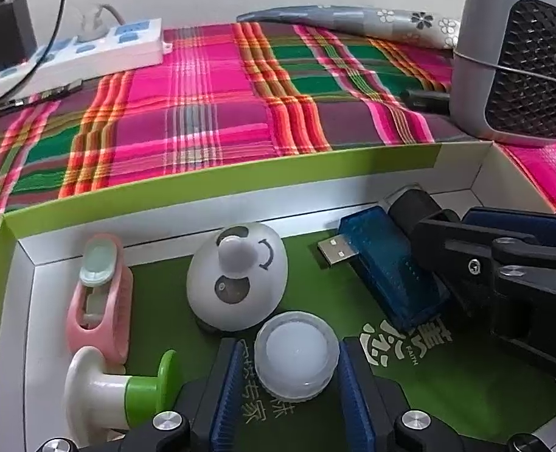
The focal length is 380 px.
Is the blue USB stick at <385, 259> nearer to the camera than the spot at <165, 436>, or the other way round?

Closer: the spot at <165, 436>

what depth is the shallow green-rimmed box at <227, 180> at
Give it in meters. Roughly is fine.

Maybe 0.15m.

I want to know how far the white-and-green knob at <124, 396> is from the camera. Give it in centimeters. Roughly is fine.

Roughly 9cm from the viewpoint.

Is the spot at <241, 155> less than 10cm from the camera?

No

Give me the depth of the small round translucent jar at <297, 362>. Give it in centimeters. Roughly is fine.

It's about 11cm away.

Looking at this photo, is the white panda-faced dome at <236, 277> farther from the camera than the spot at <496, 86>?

No

